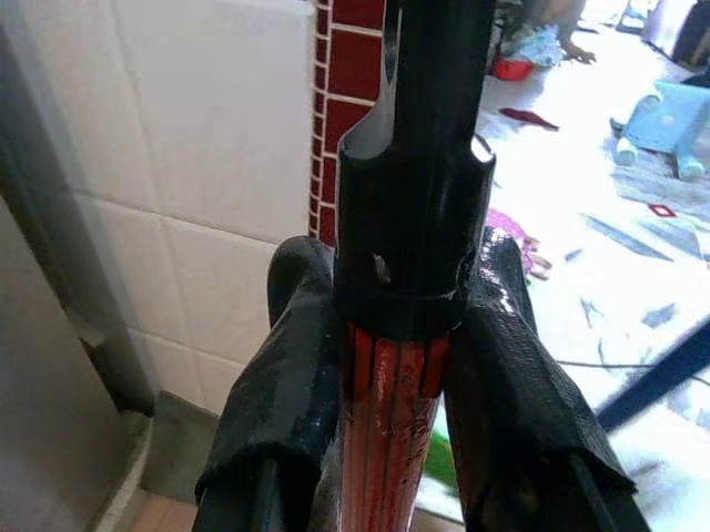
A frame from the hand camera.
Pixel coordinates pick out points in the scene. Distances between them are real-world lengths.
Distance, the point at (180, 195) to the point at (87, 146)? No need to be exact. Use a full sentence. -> The segment joining the point at (180, 195) and the point at (87, 146) has a length of 11 centimeters.
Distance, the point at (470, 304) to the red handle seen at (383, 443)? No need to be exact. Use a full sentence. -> The segment joining the point at (470, 304) and the red handle seen at (383, 443) has a length of 4 centimeters.
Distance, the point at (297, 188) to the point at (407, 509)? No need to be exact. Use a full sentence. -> The segment joining the point at (297, 188) and the point at (407, 509) has a length of 36 centimeters.
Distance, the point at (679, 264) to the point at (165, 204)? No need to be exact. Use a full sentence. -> The segment joining the point at (679, 264) and the point at (165, 204) has a length of 143 centimeters.
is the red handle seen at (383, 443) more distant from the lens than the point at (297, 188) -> No
